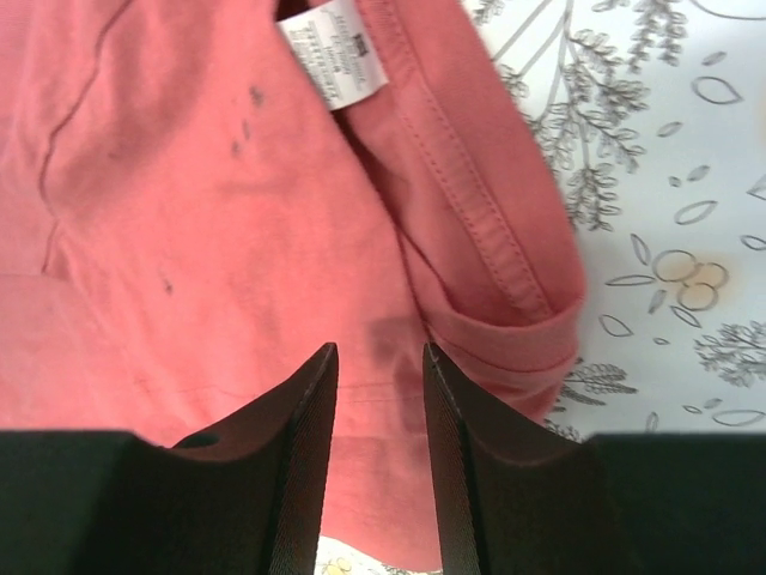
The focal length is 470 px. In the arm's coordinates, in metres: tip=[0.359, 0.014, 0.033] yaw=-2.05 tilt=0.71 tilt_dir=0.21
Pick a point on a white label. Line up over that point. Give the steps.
White label: at (336, 54)
Where the gripper would land: (394, 341)
Error right in the picture ≈ -0.013 m
Error up in the picture ≈ 0.087 m
Picture right, in the arm's axes = (cos(yaw), sin(yaw)) = (cos(-2.05), sin(-2.05)) = (-0.461, -0.887)
Picture up, in the arm's axes = (-sin(yaw), cos(yaw)) = (0.887, -0.461)
Move = error right × picture right + error up × picture up = -0.013 × (-0.461, -0.887) + 0.087 × (0.887, -0.461) = (0.083, -0.029) m
Goal = tip + move = (0.359, 0.014) + (0.083, -0.029) = (0.442, -0.015) m
Distance to move = √(0.083² + (-0.029)²) = 0.088 m
Already lined up (within 0.02 m)? 0.088 ≥ 0.02, so no
